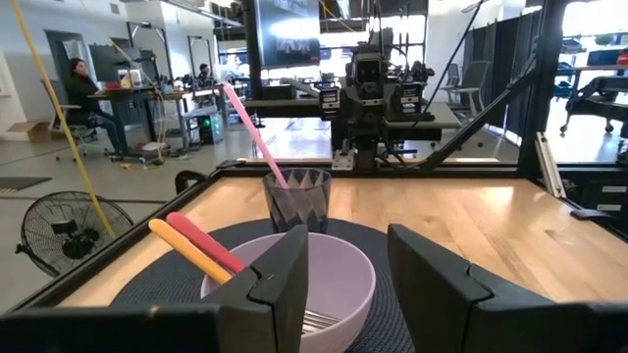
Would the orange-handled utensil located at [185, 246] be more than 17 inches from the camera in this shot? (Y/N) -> N
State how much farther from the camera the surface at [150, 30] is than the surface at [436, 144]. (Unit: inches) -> Roughly 154.7 inches farther from the camera.
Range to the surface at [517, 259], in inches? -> Depth: 15.9 inches.
